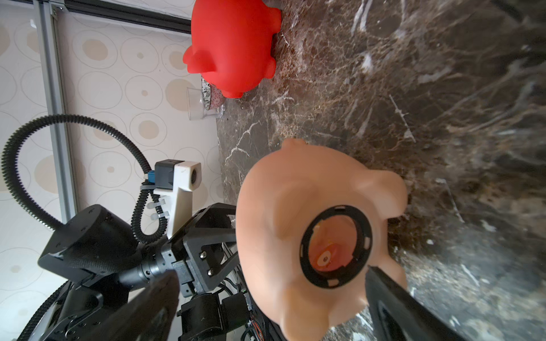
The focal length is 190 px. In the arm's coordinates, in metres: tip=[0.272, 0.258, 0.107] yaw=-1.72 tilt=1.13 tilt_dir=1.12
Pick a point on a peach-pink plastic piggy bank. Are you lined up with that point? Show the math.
Peach-pink plastic piggy bank: at (294, 231)
Where the gripper would land, going straight down: (395, 234)
Gap right in the image ≈ 0.004 m
Gap up in the image ≈ 0.023 m
Image right, in the arm's axes = (cos(yaw), sin(yaw)) = (cos(-1.72), sin(-1.72)) = (-0.149, -0.989)
Image up, in the arm's axes = (-sin(yaw), cos(yaw)) = (0.989, -0.149)
Move = gap right × image right + gap up × image up = 0.004 × (-0.149, -0.989) + 0.023 × (0.989, -0.149) = (0.022, -0.007) m
New position = tip + move = (0.272, 0.258) + (0.022, -0.007) = (0.294, 0.251) m
Distance to move = √(0.022² + (-0.007)²) = 0.023 m
Lined up (within 0.02 m)? 0.023 ≥ 0.02, so no
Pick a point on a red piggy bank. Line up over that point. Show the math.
Red piggy bank: at (234, 26)
Where the gripper would land, going straight down: (395, 234)
Gap right in the image ≈ -0.160 m
Gap up in the image ≈ 0.174 m
Image right, in the arm's axes = (cos(yaw), sin(yaw)) = (cos(-1.72), sin(-1.72)) = (-0.149, -0.989)
Image up, in the arm's axes = (-sin(yaw), cos(yaw)) = (0.989, -0.149)
Move = gap right × image right + gap up × image up = -0.160 × (-0.149, -0.989) + 0.174 × (0.989, -0.149) = (0.196, 0.132) m
New position = tip + move = (0.272, 0.258) + (0.196, 0.132) = (0.468, 0.390) m
Distance to move = √(0.196² + 0.132²) = 0.236 m
Lined up already (within 0.02 m)? 0.236 ≥ 0.02, so no
